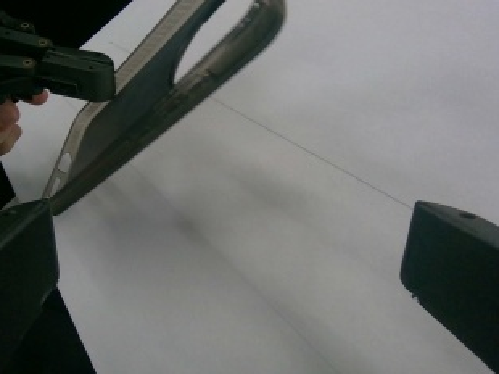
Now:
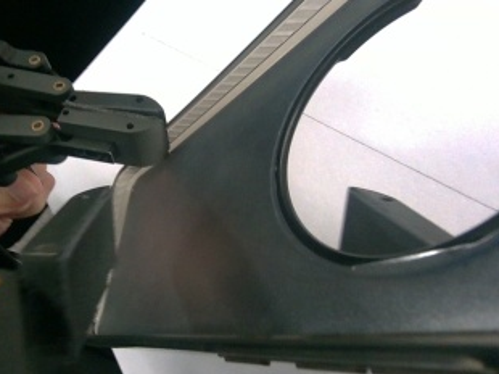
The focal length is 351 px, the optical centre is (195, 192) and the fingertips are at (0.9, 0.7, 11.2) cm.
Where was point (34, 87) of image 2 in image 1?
[24, 41]
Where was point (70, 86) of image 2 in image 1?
[50, 44]
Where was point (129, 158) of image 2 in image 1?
[88, 94]
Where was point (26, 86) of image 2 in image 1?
[18, 39]
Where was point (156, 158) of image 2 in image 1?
[106, 97]
